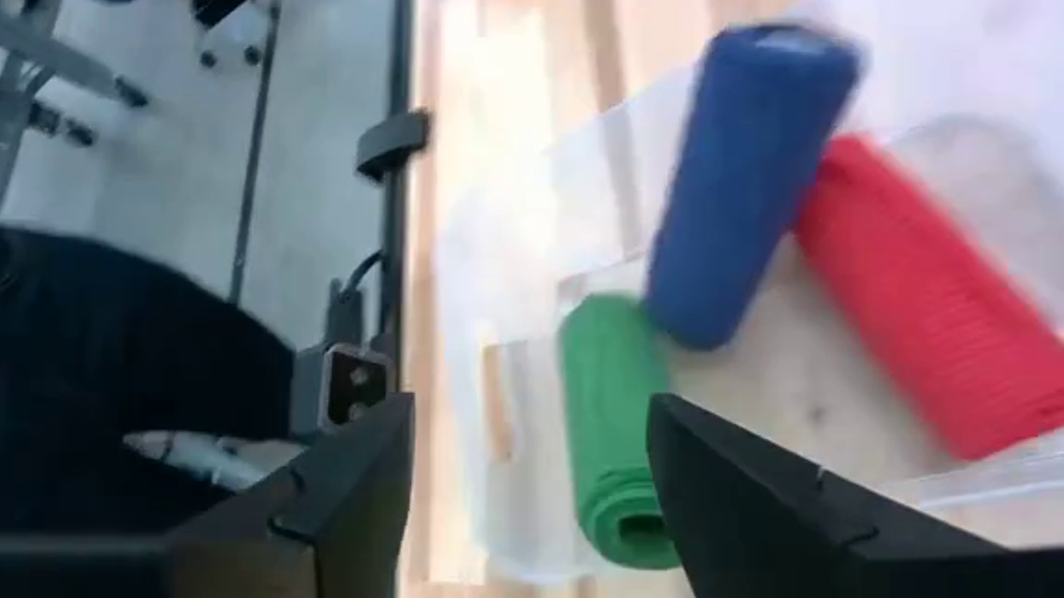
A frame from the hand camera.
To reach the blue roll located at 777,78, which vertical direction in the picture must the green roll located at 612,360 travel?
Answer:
Up
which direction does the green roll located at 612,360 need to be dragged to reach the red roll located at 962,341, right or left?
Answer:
Right
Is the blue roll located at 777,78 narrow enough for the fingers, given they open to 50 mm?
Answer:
Yes
